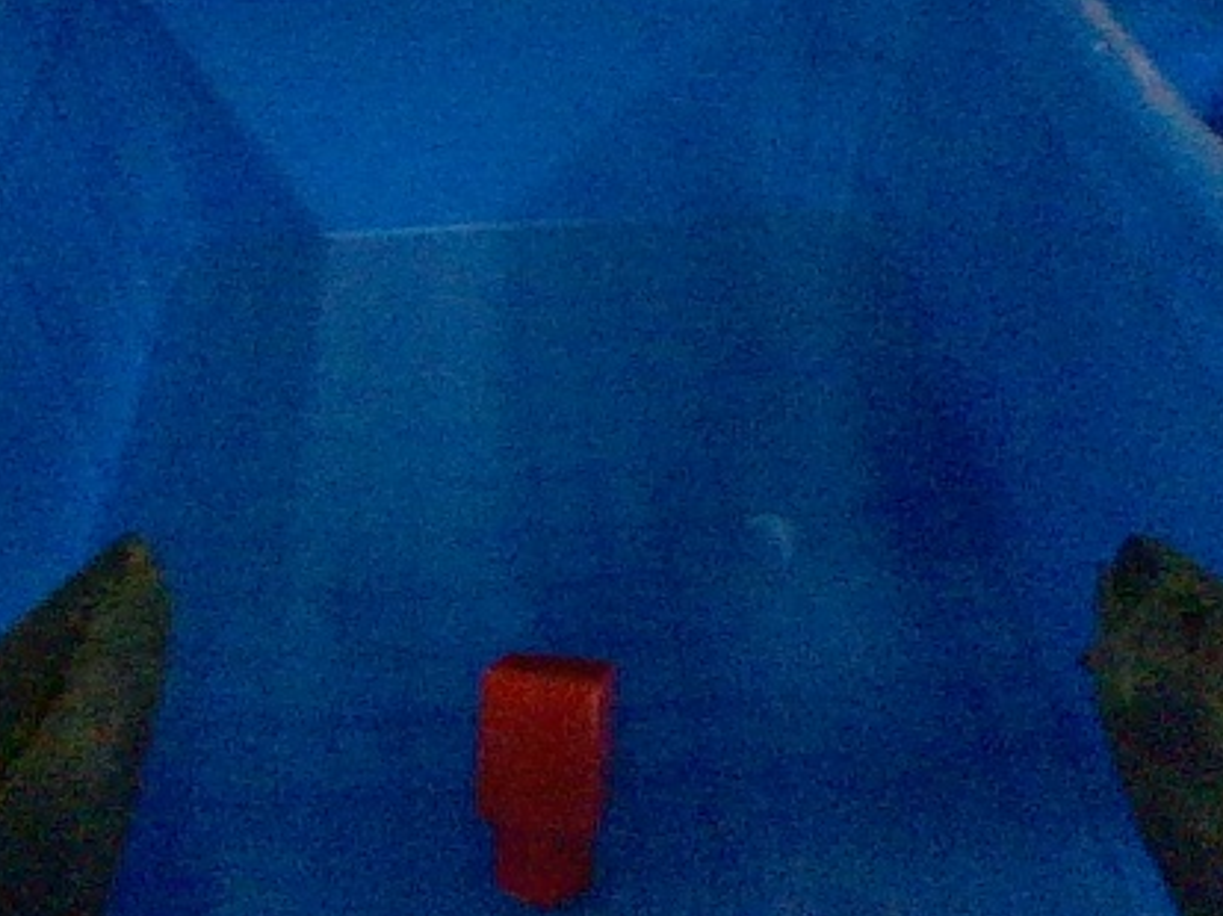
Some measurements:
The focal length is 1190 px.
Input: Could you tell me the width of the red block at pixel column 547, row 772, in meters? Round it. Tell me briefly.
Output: The estimated width of the red block at pixel column 547, row 772 is 0.03 m.
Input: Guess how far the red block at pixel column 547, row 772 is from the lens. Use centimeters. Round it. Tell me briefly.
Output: Measured from the camera, the red block at pixel column 547, row 772 is 28 cm away.
